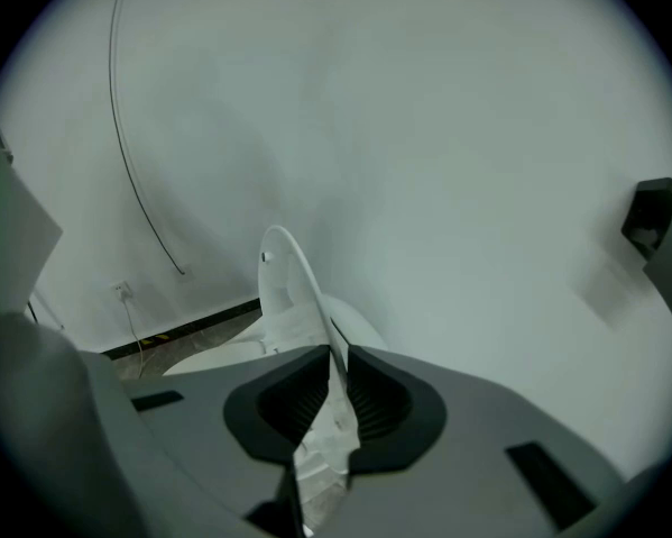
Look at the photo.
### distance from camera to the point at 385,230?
18.6 in.

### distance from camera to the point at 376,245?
20.2 in.

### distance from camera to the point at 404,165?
14.4 in.

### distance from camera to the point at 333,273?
29.2 in.

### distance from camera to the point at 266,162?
25.5 in.

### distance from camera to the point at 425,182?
13.4 in.

